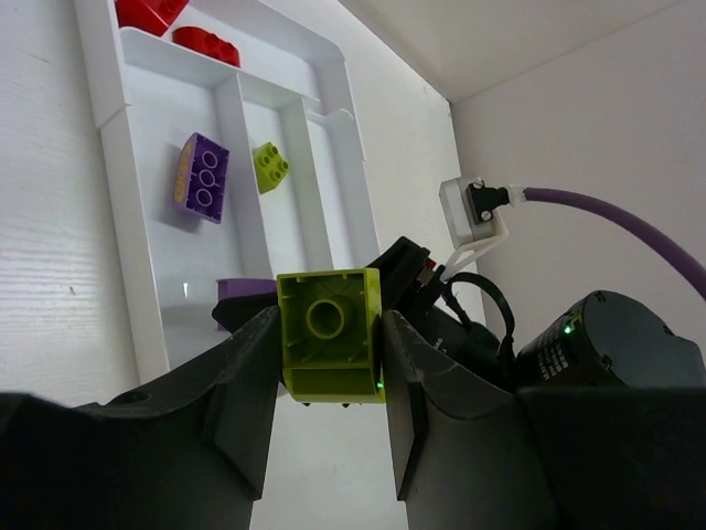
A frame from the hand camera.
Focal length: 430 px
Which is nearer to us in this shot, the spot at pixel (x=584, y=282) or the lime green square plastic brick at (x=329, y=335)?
The lime green square plastic brick at (x=329, y=335) is closer.

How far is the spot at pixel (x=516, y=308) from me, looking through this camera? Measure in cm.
Around 79.8 centimetres.

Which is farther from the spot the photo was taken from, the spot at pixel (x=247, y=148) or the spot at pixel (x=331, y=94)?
The more distant is the spot at pixel (x=331, y=94).

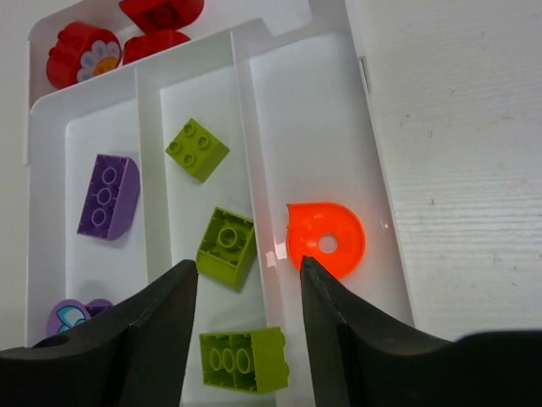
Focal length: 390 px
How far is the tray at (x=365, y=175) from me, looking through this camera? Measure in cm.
Around 25.1 centimetres.

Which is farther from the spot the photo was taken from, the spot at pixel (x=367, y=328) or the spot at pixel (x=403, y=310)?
The more distant is the spot at pixel (x=403, y=310).

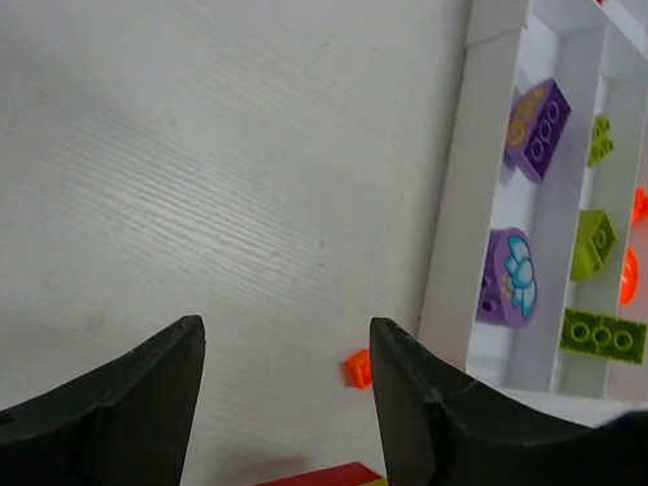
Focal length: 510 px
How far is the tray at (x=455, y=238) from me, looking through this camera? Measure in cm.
Around 29.8 centimetres.

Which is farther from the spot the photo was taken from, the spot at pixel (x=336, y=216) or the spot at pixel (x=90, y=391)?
The more distant is the spot at pixel (x=336, y=216).

